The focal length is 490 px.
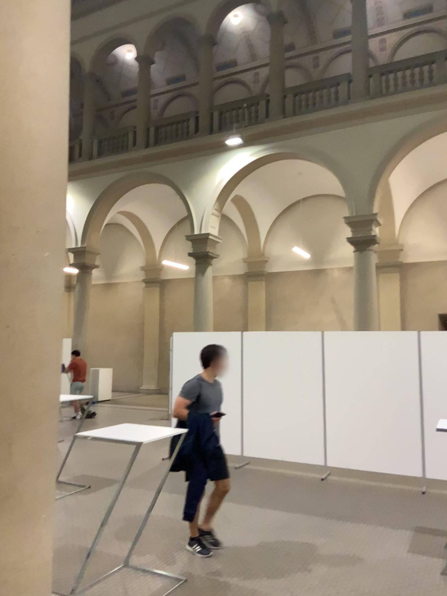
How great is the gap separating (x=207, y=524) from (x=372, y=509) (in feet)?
5.83

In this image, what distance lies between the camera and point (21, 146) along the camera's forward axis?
252 centimetres

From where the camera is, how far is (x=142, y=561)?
388 cm

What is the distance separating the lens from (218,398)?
13.9ft

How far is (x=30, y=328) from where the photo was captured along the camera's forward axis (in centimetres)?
246

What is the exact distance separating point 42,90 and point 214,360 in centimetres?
247

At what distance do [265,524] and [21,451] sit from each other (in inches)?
117

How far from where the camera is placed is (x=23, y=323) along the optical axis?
244 cm

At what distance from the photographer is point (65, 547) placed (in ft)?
13.5

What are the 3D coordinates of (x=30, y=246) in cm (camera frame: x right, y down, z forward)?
(-97, -23, 249)

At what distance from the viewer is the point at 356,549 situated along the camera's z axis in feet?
13.5

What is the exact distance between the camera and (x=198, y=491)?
13.2 ft

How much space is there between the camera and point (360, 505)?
4.98m

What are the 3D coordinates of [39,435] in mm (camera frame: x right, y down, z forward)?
(-909, 714, 2453)

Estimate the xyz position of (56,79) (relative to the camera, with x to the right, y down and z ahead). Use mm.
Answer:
(-896, -1141, 2654)
